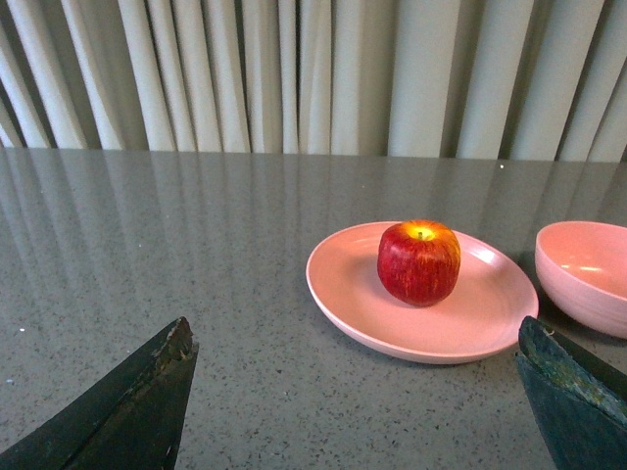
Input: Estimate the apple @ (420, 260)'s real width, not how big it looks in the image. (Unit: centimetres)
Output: Close to 6.5 centimetres.
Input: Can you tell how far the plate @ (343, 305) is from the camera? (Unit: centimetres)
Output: Depth: 33.7 centimetres.
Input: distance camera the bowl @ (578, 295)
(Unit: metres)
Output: The depth is 0.289 metres.
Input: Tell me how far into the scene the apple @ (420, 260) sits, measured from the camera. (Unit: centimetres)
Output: Close to 30.1 centimetres.
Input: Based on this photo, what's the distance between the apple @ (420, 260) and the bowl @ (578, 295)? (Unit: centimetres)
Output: They're about 11.9 centimetres apart.
